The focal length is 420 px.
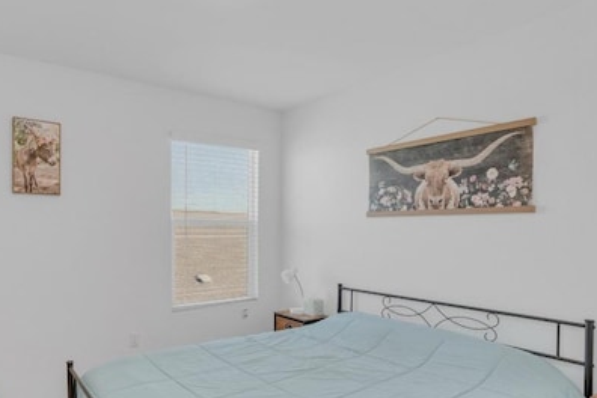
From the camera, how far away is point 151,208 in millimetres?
3644

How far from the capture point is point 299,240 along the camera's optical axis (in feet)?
14.4

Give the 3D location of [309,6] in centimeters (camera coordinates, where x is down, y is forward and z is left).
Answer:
(-111, 256, -4)

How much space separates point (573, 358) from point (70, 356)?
3.41 metres

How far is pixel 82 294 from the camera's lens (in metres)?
3.19

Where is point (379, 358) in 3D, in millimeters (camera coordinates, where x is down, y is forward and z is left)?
(1018, 2770, -491)

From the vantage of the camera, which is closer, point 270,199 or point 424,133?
point 424,133

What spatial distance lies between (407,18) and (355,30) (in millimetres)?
321

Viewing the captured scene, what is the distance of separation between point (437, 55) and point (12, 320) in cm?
372

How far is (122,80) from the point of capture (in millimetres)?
3511

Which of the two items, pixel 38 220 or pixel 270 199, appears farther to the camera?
pixel 270 199

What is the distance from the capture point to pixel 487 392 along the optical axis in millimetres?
2248

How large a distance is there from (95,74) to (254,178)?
6.00 ft

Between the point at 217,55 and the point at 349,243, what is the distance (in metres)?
1.95

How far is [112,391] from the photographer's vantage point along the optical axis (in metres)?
2.00

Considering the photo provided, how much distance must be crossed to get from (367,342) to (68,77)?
3039mm

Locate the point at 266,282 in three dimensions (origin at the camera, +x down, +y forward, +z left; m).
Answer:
(0.90, 4.48, 0.37)

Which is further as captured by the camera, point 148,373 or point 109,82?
point 109,82

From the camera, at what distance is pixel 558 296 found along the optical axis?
2.71 m

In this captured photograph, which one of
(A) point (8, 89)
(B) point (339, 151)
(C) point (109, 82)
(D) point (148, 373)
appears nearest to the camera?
(D) point (148, 373)

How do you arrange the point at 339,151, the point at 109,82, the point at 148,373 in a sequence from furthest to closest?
1. the point at 339,151
2. the point at 109,82
3. the point at 148,373

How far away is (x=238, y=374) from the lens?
7.60ft

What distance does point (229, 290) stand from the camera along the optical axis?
13.9 ft
